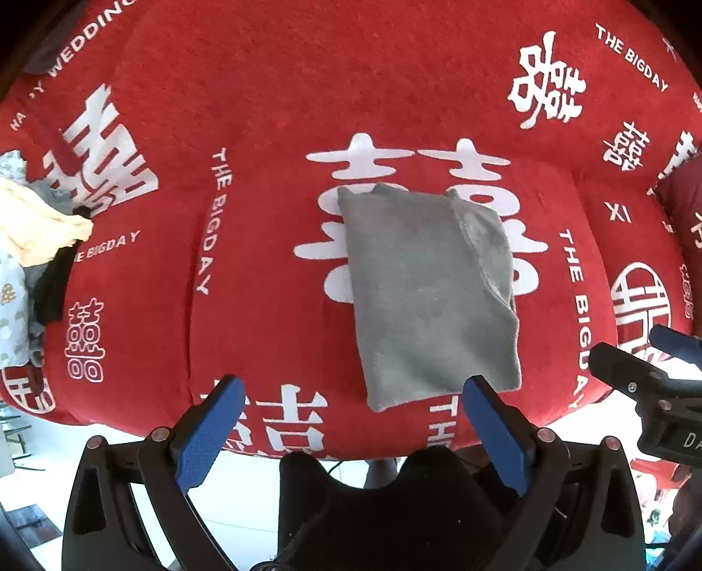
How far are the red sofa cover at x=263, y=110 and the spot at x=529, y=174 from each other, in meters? roughly 0.519 m
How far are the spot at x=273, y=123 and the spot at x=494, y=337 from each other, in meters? roughly 0.463 m
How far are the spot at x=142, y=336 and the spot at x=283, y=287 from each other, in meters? roughly 0.292 m
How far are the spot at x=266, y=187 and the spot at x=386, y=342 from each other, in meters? roughly 0.343 m
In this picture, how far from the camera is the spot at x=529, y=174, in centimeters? roughly 43.0 cm
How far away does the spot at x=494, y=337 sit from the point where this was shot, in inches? roughly 11.6 in
